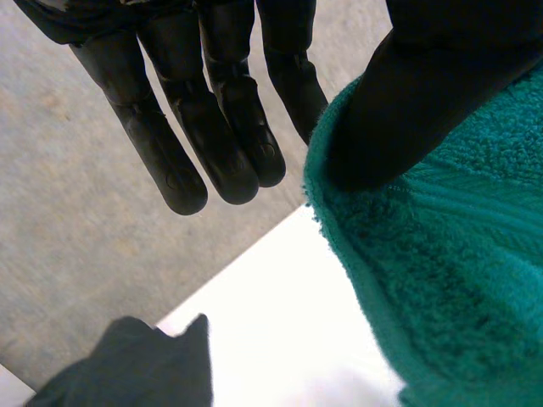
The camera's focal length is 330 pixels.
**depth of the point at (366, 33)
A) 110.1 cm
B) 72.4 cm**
B)

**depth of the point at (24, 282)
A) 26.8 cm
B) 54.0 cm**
B)

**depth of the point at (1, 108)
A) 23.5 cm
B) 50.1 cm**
B)

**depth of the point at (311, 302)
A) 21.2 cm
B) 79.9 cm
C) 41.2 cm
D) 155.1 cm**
C)

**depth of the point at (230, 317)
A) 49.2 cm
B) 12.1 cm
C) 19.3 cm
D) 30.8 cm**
A)

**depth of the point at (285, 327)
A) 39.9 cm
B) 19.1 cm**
A)

